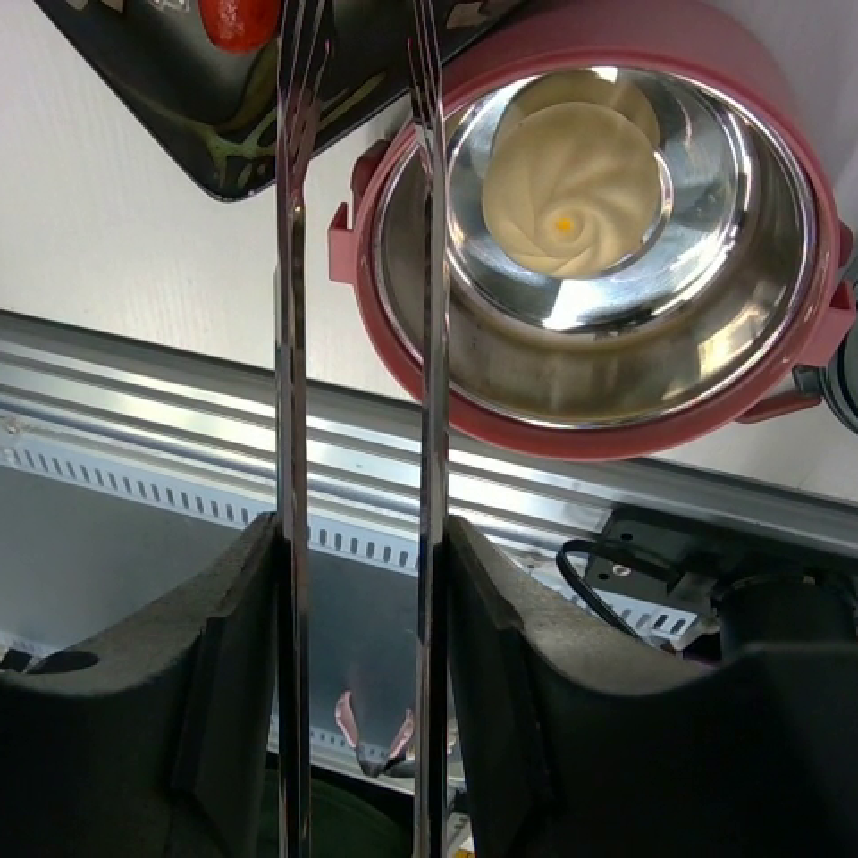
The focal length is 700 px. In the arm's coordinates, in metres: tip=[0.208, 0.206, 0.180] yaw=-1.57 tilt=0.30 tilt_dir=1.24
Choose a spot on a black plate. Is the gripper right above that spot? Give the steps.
Black plate: pixel (202, 99)
Spot straight below the gripper: (361, 527)
Gap right in the picture ≈ -0.107 m
Gap up in the picture ≈ 0.029 m
Picture right, in the arm's axes = (cos(yaw), sin(yaw)) = (cos(-1.57), sin(-1.57)) = (0.001, -1.000)
Picture up, in the arm's axes = (-sin(yaw), cos(yaw)) = (1.000, 0.001)
Move = gap right · picture right + gap up · picture up = -0.107 · (0.001, -1.000) + 0.029 · (1.000, 0.001) = (0.029, 0.107) m
New position = tip + move = (0.208, 0.206) + (0.029, 0.107) = (0.237, 0.313) m
Length of the move = √(0.029² + 0.107²) = 0.111 m
Lined up (within 0.02 m)? 0.111 ≥ 0.02, so no
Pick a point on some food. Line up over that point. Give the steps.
Food: pixel (238, 25)
Spot straight below the gripper: (361, 527)
Gap right in the picture ≈ -0.083 m
Gap up in the picture ≈ 0.057 m
Picture right, in the arm's axes = (cos(yaw), sin(yaw)) = (cos(-1.57), sin(-1.57)) = (0.001, -1.000)
Picture up, in the arm's axes = (-sin(yaw), cos(yaw)) = (1.000, 0.001)
Move = gap right · picture right + gap up · picture up = -0.083 · (0.001, -1.000) + 0.057 · (1.000, 0.001) = (0.057, 0.083) m
New position = tip + move = (0.208, 0.206) + (0.057, 0.083) = (0.265, 0.289) m
Length of the move = √(0.057² + 0.083²) = 0.101 m
Lined up already (within 0.02 m)? 0.101 ≥ 0.02, so no
